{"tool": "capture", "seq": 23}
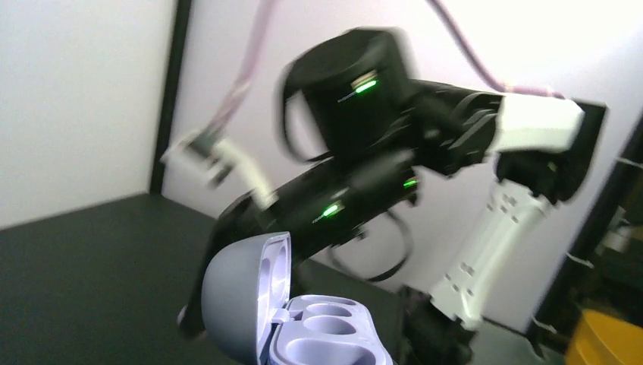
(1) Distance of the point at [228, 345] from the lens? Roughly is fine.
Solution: Around 6 centimetres.
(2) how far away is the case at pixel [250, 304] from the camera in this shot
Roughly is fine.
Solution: Around 6 centimetres.
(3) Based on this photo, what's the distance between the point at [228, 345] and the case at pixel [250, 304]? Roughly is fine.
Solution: Around 1 centimetre.
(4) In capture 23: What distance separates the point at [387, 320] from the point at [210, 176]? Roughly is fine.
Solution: Around 55 centimetres.
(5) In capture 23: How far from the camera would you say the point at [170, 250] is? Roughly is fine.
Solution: Around 66 centimetres.
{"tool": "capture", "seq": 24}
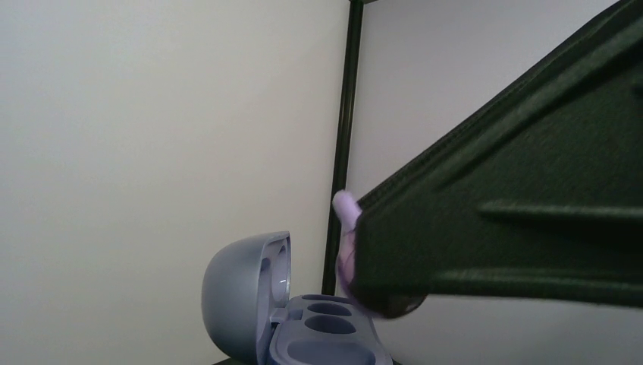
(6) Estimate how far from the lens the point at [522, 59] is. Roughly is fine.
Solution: Around 63 centimetres.
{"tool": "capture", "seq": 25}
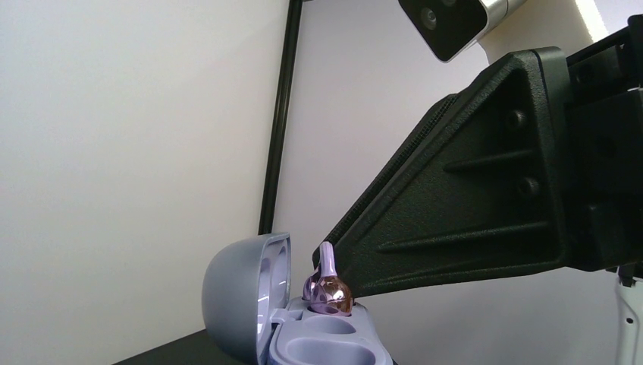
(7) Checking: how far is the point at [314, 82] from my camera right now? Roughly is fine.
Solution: Around 89 centimetres.
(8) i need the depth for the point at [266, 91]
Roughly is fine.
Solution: Around 89 centimetres.
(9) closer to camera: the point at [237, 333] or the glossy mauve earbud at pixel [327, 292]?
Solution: The point at [237, 333].
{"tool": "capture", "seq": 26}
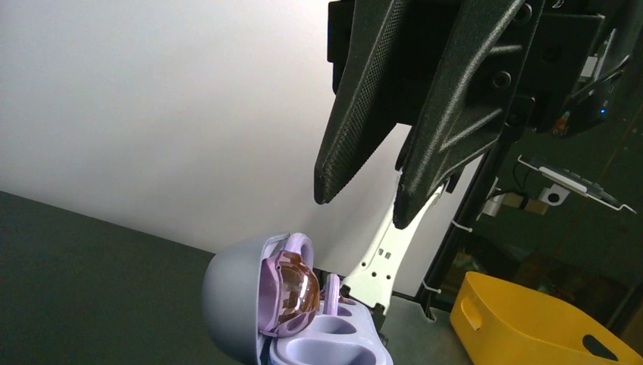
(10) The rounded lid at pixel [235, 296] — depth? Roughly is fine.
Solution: Around 6 centimetres.
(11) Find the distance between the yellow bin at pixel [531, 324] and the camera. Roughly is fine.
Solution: Around 75 centimetres.
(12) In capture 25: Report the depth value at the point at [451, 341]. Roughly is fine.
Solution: Around 69 centimetres.
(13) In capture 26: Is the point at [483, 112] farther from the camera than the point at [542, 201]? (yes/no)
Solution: No.
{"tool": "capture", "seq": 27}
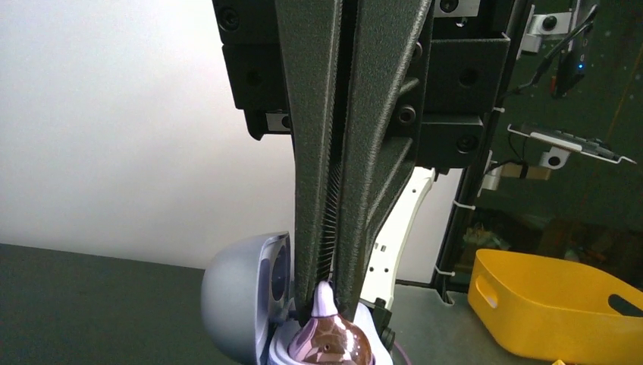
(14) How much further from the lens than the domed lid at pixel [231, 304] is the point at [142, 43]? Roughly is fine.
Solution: Around 51 centimetres.
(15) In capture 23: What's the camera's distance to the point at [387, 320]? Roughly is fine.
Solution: Around 65 centimetres.
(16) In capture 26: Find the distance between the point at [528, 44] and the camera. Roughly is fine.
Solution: Around 12 centimetres.
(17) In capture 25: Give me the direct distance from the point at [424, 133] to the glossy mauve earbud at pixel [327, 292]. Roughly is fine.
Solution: Around 6 centimetres.
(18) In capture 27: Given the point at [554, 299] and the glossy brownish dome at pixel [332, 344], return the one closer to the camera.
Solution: The glossy brownish dome at pixel [332, 344].
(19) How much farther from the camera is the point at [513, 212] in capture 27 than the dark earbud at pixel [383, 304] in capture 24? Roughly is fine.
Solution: 265 centimetres.
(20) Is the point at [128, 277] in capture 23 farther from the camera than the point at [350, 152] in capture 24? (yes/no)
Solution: No.
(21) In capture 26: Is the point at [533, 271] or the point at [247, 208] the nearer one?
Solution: The point at [247, 208].
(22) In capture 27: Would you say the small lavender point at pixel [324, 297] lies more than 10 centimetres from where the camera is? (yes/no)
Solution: No.
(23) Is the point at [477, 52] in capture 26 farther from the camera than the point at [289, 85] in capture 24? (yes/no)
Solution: No.
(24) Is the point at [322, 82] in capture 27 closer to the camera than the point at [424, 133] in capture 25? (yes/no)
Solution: Yes.
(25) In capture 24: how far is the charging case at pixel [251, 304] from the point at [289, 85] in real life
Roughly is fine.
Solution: Around 76 centimetres.
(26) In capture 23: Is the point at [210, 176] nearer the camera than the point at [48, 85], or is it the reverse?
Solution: The point at [210, 176].
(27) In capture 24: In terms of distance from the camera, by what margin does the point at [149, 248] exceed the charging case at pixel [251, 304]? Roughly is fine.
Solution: Around 51 centimetres.
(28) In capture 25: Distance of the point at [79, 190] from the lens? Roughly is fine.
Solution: Around 55 centimetres.
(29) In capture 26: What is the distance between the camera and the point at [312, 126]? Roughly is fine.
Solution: Around 64 centimetres.
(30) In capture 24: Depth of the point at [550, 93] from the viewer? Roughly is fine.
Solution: Around 6 centimetres.
